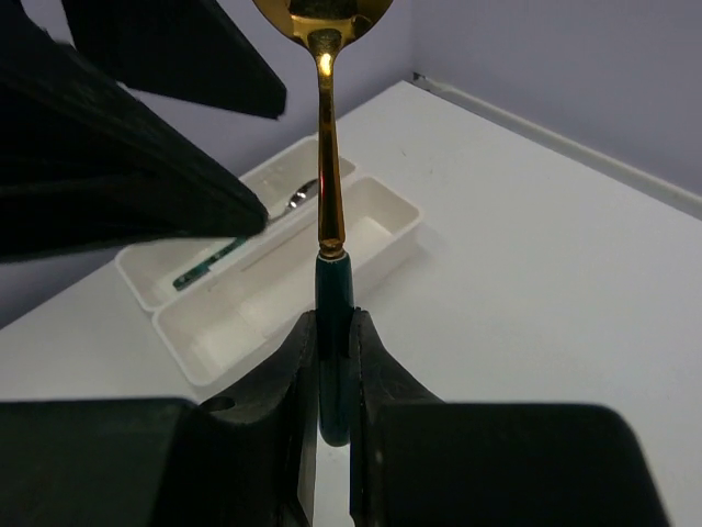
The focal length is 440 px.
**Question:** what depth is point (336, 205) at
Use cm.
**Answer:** 12.5

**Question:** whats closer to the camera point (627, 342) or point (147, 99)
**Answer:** point (627, 342)

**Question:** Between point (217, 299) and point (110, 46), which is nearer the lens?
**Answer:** point (110, 46)

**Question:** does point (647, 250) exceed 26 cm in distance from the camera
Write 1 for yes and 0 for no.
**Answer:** 1

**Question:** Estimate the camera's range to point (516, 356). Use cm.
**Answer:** 39.7

